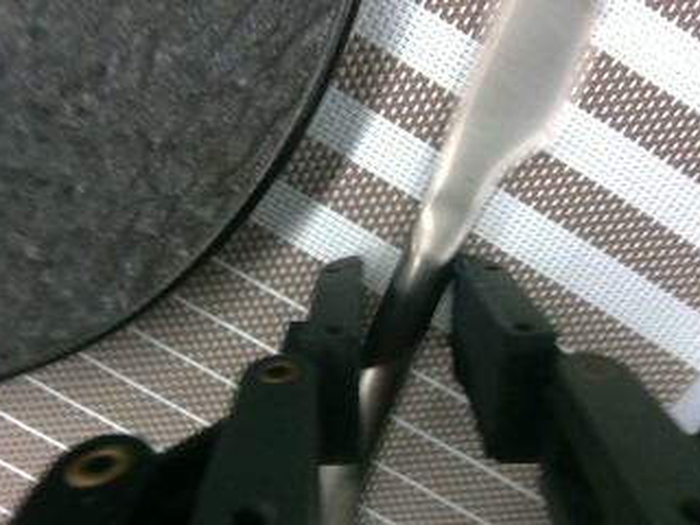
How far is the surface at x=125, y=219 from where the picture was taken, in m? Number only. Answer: 0.097
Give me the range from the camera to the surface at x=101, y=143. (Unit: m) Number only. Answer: 0.099
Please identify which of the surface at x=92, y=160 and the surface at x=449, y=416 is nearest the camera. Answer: surface at x=92, y=160
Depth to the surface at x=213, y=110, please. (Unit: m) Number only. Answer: 0.093
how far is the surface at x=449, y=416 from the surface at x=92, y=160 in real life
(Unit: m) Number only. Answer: 0.105
